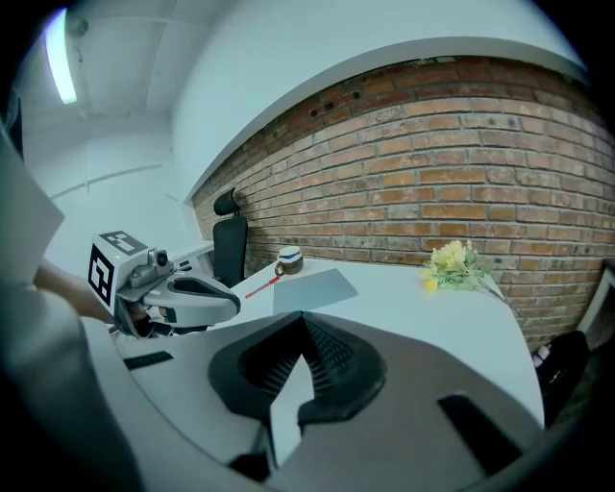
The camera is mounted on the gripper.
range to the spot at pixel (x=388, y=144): 40.5 centimeters
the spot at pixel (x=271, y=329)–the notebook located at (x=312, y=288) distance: 35.8 centimeters
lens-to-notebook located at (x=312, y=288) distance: 42.2 centimeters
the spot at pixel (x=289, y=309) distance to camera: 34.9 centimeters
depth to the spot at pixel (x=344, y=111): 44.0 centimeters
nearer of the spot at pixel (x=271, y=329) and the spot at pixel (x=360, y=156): the spot at pixel (x=271, y=329)
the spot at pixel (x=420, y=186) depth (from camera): 39.3 centimeters
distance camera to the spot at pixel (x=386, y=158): 42.6 centimeters
